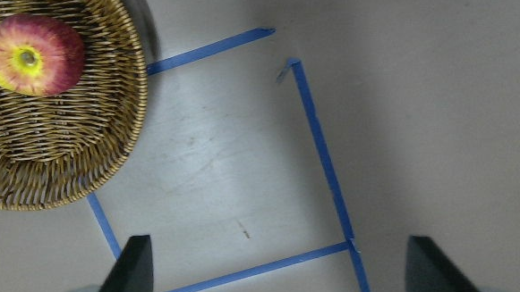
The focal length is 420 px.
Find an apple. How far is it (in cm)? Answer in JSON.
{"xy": [35, 54], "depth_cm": 31.6}
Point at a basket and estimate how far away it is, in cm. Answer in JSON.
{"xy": [41, 152], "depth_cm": 40.2}
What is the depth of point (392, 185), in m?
0.41
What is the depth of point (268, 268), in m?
0.44
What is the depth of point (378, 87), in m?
0.39
